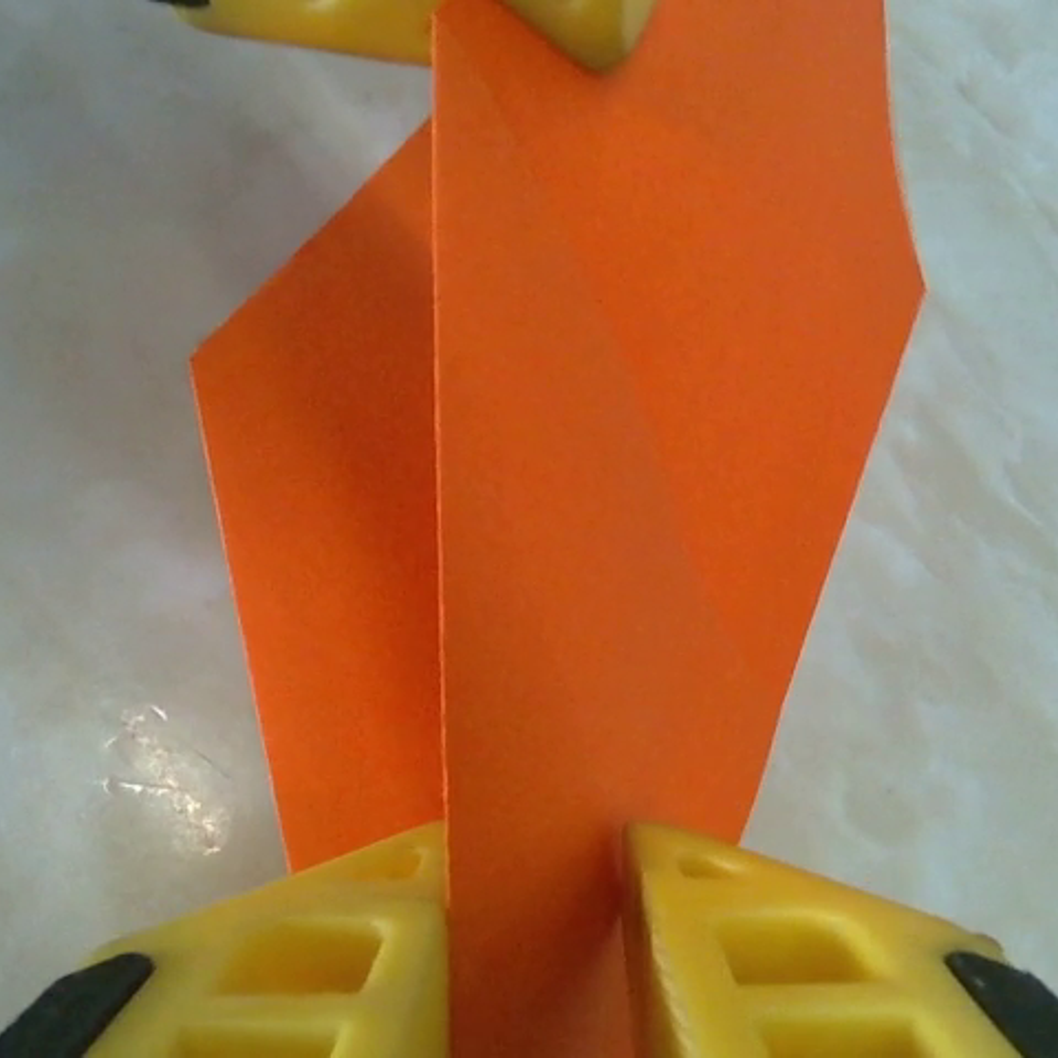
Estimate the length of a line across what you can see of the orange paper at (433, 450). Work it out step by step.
Physical size ≈ 9.8 cm
Opposite edges: (195, 372), (823, 580)
Size in pixels = √((823 - 195)² + (580 - 372)²) = 662 px
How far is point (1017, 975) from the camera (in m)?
0.062
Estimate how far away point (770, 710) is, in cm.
12.4
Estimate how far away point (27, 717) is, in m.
0.098
